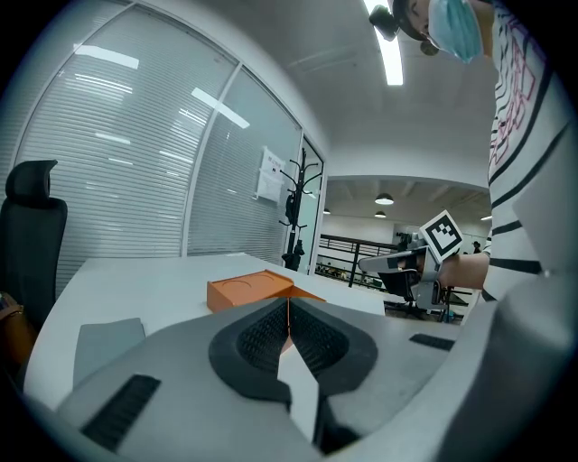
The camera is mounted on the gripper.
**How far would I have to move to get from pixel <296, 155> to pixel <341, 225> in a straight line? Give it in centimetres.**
342 cm

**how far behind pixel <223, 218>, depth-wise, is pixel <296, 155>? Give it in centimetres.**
66 cm

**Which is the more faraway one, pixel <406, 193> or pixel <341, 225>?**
Pixel <341, 225>

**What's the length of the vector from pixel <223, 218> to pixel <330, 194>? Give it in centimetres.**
406 cm

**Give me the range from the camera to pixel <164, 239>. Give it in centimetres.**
62 cm

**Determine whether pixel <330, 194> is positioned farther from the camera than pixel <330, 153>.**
Yes

